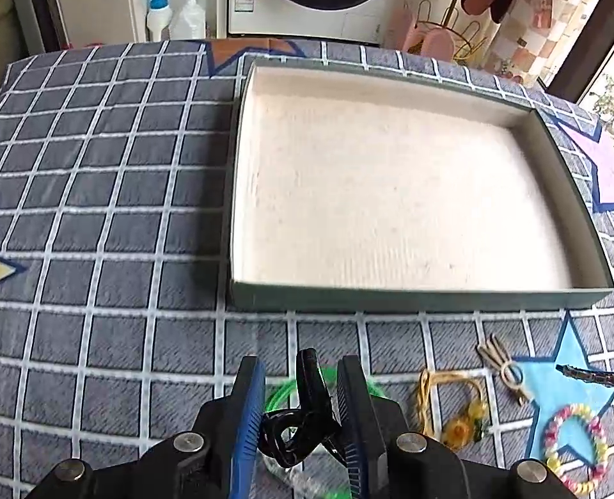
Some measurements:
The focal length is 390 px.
[request] Range to point [411, 89]?
[reply] ~33.8 cm
[request] Which of these two is further from the camera: point [139, 203], point [203, 44]?
[reply] point [203, 44]
[request] camera to point [483, 274] distance pls
[reply] ~26.8 cm
[request] How far apart are point [203, 44] and point [540, 110] in real space, point to point?
[reply] ~40.1 cm
